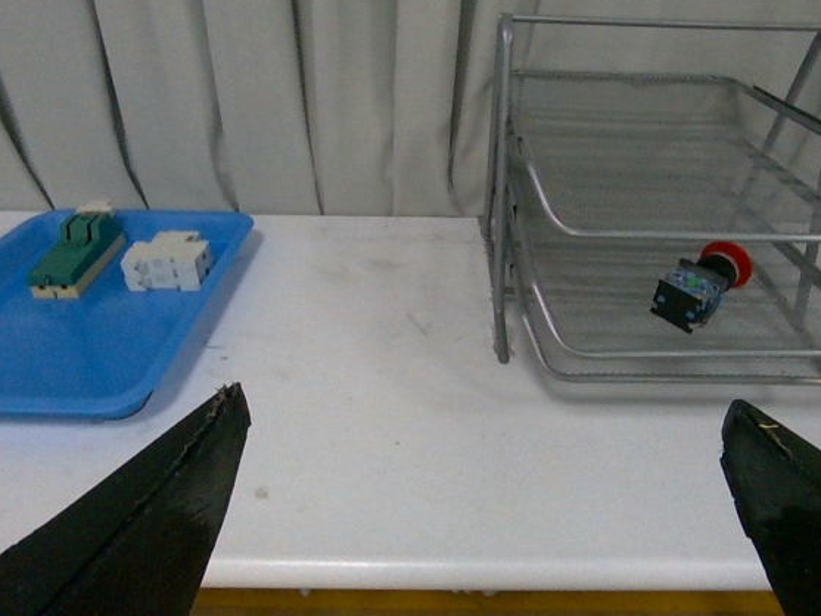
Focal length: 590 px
**Jaw opening for the white block at (165,264)? Answer in cm. Just the number.**
8.7

**Determine the length of the green-and-cream block at (74,252). Answer in cm. Just the number.**
12.4

